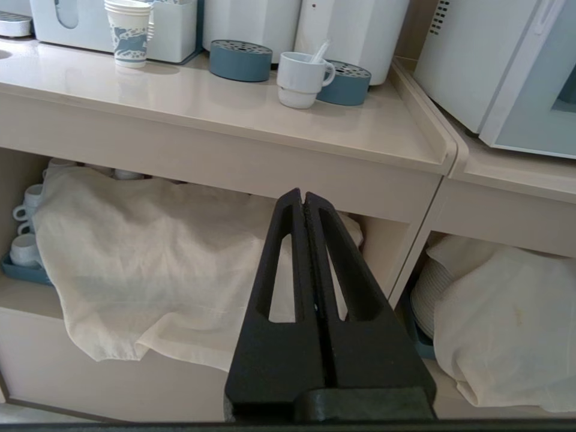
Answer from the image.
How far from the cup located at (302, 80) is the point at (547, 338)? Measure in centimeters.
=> Around 70.3 cm
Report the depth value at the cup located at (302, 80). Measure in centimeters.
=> Around 61.3 cm
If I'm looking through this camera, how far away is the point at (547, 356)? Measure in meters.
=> Around 0.819 m
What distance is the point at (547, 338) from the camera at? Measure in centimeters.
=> Around 80.7 cm
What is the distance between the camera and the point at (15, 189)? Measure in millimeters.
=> Around 858 mm
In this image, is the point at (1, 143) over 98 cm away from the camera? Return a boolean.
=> False
